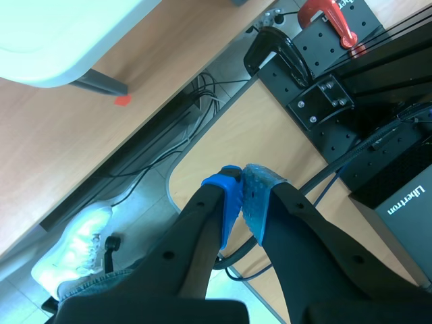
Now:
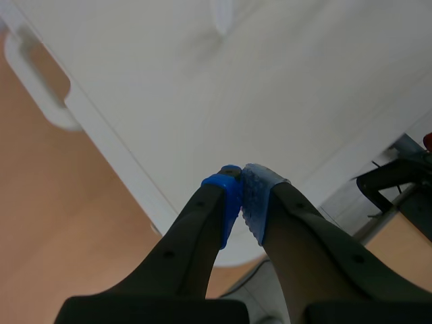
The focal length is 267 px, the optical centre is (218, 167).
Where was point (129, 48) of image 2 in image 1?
out of view
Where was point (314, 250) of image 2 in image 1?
on the gripper
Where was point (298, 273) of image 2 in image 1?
on the gripper
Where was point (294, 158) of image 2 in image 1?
out of view
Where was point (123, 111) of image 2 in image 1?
out of view
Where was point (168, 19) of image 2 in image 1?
out of view
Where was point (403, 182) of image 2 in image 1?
[267, 52]
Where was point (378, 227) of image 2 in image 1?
[240, 93]
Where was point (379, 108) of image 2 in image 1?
out of view
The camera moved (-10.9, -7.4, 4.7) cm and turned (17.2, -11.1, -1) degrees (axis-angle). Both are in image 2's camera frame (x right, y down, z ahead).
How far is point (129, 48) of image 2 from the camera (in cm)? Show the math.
Same point in image 1: out of view, so can't triangulate
Depth ≈ 24.0 cm
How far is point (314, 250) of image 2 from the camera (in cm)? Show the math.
Same point in image 1: it moves with the camera, so can't triangulate
Depth ≈ 7.5 cm
